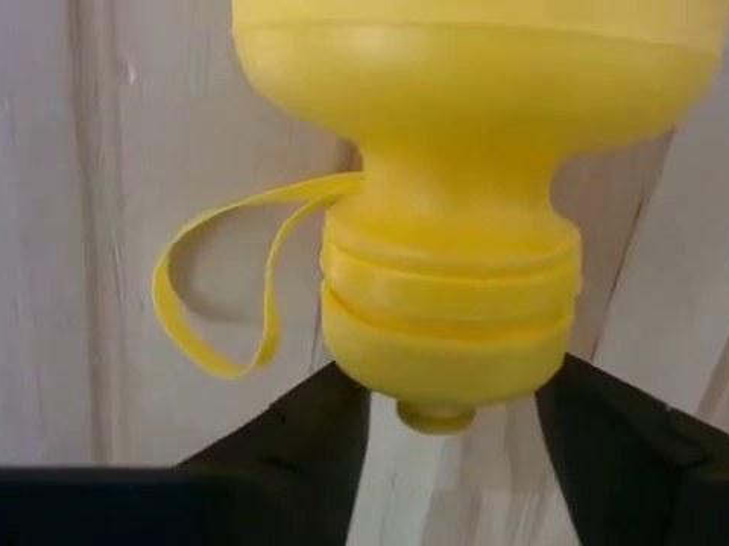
Quick one: point 216,287 nearer the lens than point 457,451?
Yep
Compute the depth of point 708,366 in camera coordinates. Answer in cm.
15 cm
Depth to point 523,167, please. Answer in cm.
7 cm
